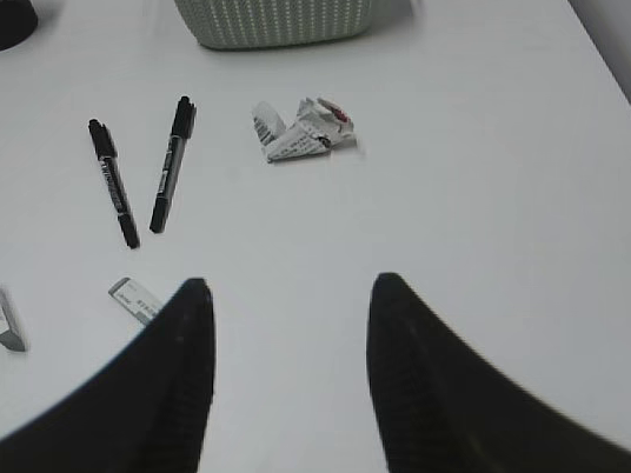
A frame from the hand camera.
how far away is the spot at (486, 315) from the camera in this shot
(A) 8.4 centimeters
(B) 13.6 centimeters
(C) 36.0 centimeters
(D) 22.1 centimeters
(C) 36.0 centimeters
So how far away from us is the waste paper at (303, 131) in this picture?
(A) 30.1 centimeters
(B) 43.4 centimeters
(B) 43.4 centimeters
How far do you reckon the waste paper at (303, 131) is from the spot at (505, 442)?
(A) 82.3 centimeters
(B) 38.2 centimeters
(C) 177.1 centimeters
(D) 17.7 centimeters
(B) 38.2 centimeters
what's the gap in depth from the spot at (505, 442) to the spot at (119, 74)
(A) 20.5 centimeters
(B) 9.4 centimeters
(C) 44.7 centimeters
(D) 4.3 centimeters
(C) 44.7 centimeters
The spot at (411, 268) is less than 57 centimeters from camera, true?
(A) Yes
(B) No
(A) Yes
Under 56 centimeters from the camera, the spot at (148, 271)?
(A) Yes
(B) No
(A) Yes
